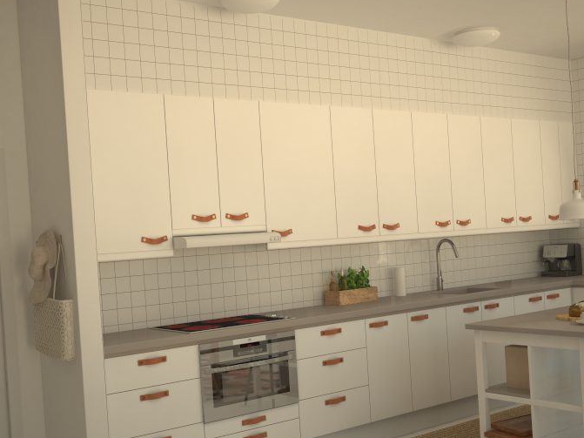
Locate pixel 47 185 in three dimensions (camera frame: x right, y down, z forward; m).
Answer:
(-1.32, -0.18, 4.15)

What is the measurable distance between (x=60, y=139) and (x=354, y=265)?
2633 mm

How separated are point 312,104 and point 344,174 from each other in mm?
531

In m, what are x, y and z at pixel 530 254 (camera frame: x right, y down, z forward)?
(2.22, 0.33, 7.21)

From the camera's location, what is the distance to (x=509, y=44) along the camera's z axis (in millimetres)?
6409

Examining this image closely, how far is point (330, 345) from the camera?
4.95 metres

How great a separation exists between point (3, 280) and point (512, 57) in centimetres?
455

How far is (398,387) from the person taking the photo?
530 centimetres

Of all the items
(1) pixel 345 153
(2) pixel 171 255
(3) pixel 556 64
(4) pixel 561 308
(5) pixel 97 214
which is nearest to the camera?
(5) pixel 97 214

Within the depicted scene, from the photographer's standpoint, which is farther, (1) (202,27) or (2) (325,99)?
(2) (325,99)

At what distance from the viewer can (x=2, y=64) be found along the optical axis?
14.2ft

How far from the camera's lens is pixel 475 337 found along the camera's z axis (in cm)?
454

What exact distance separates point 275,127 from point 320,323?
1.30 meters

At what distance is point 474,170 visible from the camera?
626 cm

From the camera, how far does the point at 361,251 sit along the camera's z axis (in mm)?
5912

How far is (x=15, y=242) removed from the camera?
14.1 ft

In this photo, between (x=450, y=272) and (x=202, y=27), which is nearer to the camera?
(x=202, y=27)

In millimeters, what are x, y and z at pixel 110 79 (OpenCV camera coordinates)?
(-1027, -785, 4372)

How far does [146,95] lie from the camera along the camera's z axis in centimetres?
450

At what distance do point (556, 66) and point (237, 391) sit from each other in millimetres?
4417

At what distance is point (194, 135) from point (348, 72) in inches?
54.4

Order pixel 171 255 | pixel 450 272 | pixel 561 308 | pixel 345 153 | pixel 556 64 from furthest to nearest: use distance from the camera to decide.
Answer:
pixel 556 64 → pixel 450 272 → pixel 345 153 → pixel 561 308 → pixel 171 255
